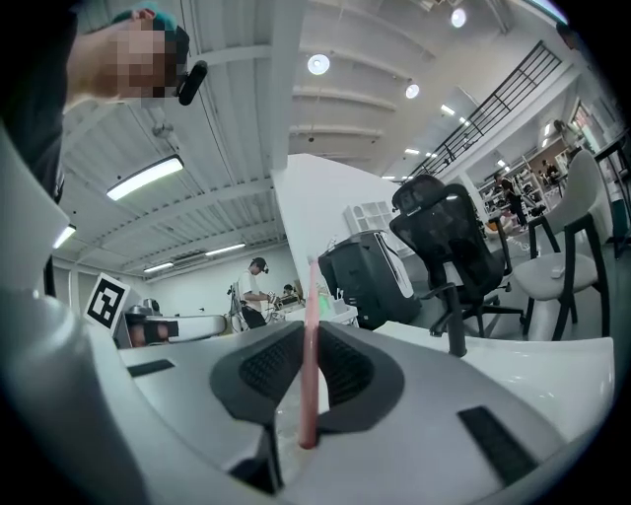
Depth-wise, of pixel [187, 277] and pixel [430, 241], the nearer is pixel [430, 241].
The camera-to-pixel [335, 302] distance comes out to 0.99 meters.
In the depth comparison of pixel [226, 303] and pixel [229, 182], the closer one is pixel [229, 182].
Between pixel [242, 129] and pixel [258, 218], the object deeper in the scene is pixel [258, 218].
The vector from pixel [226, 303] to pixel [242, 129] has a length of 4.67 meters.
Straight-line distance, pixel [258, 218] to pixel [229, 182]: 1.52 meters.
